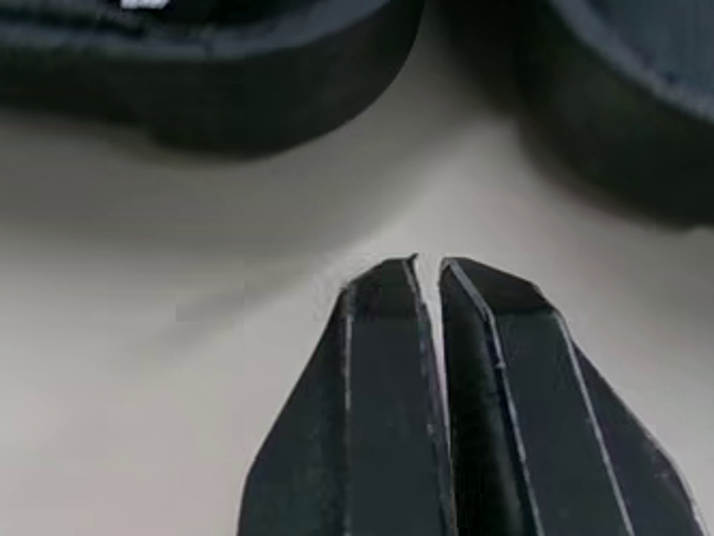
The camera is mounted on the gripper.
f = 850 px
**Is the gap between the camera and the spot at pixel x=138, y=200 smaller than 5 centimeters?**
Nope.

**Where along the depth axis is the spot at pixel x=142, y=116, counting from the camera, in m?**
0.116 meters.

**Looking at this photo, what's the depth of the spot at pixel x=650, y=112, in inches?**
3.9 inches.

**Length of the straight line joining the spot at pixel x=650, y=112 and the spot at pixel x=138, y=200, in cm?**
7.0 centimeters.

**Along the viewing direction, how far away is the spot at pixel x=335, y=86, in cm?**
11.2 centimeters.

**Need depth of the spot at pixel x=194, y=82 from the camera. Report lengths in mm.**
105 millimeters.

